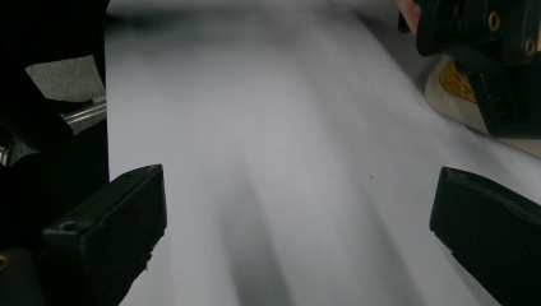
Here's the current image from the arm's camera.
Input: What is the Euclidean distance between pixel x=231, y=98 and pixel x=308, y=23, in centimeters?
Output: 8
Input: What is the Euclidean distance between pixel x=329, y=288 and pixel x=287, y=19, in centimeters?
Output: 18
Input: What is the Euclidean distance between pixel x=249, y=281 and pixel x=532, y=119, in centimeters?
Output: 13
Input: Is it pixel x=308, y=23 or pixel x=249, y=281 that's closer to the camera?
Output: pixel x=249, y=281
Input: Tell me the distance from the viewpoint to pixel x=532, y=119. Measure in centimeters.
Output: 10
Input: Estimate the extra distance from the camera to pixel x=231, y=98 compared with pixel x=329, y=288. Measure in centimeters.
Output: 6
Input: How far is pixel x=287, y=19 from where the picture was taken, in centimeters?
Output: 20
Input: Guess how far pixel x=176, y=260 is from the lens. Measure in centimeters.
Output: 13
